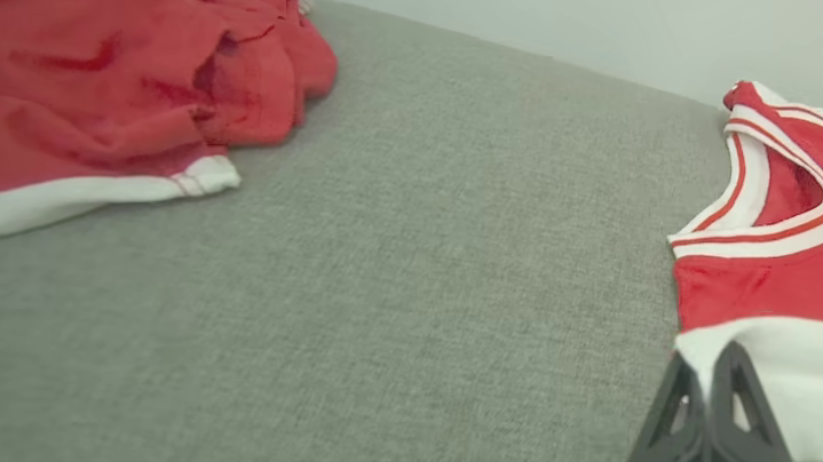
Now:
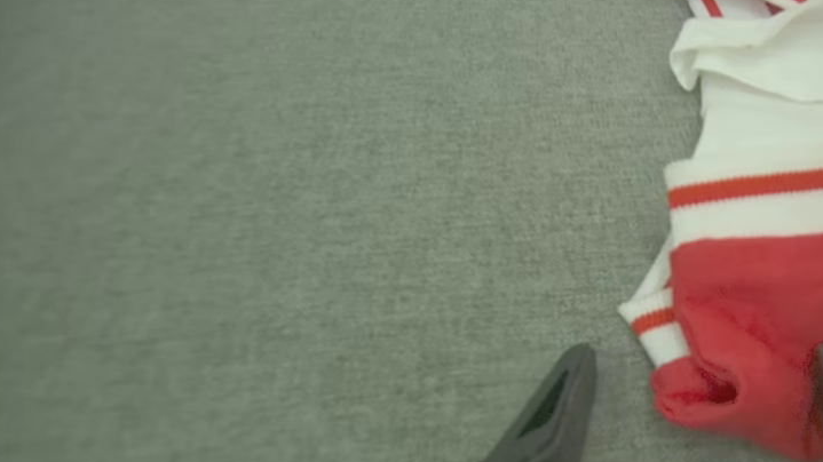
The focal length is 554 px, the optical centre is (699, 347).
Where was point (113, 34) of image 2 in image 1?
[429, 105]
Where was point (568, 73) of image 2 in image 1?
[674, 190]
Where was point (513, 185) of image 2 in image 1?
[636, 237]
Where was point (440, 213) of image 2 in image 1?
[598, 240]
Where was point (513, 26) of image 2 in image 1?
[648, 158]
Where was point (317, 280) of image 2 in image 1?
[535, 253]
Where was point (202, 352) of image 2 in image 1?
[478, 268]
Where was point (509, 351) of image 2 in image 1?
[622, 308]
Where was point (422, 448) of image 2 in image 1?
[576, 335]
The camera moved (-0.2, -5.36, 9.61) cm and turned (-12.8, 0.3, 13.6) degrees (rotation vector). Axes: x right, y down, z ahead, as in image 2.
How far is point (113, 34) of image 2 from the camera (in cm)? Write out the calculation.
Same point in image 1: (429, 105)
Lens distortion: too large to triangulate
Estimated depth ≈ 14.4 cm
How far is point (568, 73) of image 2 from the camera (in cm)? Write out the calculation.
Same point in image 1: (674, 190)
Lens distortion: small
With the camera's turn undone = (674, 190) rotated by (12.8, -0.3, -13.6) degrees = (613, 58)
Disparity in x = 613 − 568 = 45 px
Pixels from centre = 613 − 699 = -86 px
Depth = (focal length × move right − pixels from centre × move ahead) / disparity = (554 × (-0.2) − (-86) × 9.61) / 45 = (-110.8 − (-826.46)) / 45 = 715.66 / 45 = 15.9 cm
